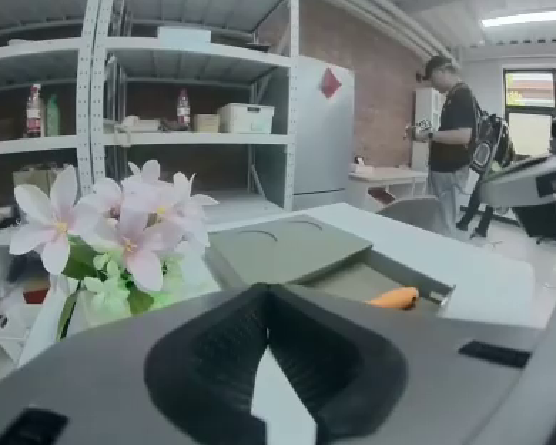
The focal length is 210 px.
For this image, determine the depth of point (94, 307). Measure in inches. roughly 4.6 inches
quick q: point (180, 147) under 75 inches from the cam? yes
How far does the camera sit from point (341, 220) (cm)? roughly 62.5 centimeters
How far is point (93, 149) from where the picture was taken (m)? roughly 0.667 meters
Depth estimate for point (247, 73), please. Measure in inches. roughly 43.7 inches
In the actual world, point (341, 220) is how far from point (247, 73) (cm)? roughly 109.0 centimeters
